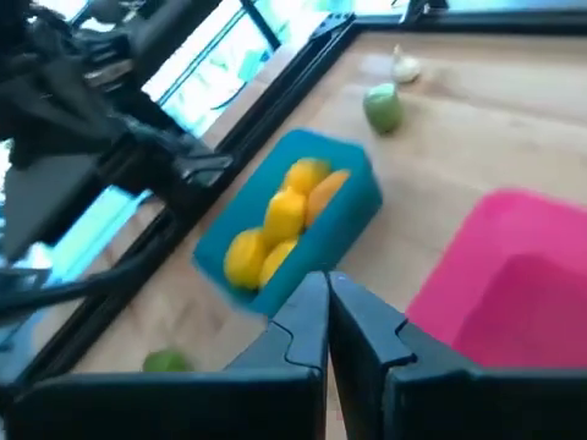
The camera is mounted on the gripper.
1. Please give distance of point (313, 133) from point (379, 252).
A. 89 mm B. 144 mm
B. 144 mm
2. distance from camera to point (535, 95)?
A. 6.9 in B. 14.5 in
B. 14.5 in
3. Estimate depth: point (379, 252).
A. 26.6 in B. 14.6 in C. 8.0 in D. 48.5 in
B. 14.6 in
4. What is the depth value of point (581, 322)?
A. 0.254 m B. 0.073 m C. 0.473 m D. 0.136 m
A. 0.254 m
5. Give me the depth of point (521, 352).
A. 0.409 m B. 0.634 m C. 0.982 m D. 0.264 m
D. 0.264 m
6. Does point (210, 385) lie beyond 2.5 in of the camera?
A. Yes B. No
B. No
